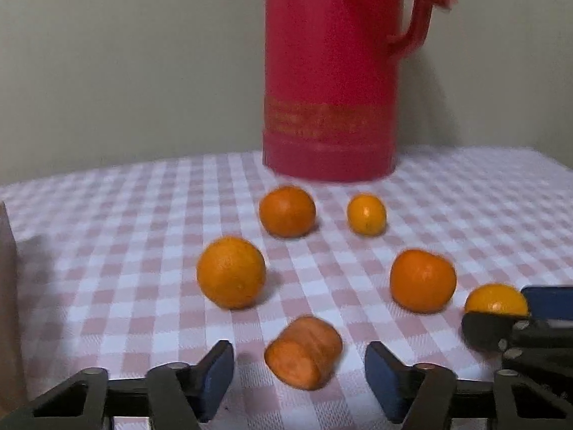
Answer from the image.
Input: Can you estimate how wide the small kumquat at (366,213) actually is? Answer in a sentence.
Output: Measured across, the small kumquat at (366,213) comes to 30 mm.
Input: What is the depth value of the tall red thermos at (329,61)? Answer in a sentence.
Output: In this image, the depth of the tall red thermos at (329,61) is roughly 315 mm.
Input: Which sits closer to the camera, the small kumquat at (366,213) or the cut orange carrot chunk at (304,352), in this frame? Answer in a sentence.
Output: Of the two, the small kumquat at (366,213) and the cut orange carrot chunk at (304,352), the one nearest the camera is the cut orange carrot chunk.
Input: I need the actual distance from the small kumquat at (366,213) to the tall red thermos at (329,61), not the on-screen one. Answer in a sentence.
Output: Measured in 3D, the distance from the small kumquat at (366,213) to the tall red thermos at (329,61) is 157 mm.
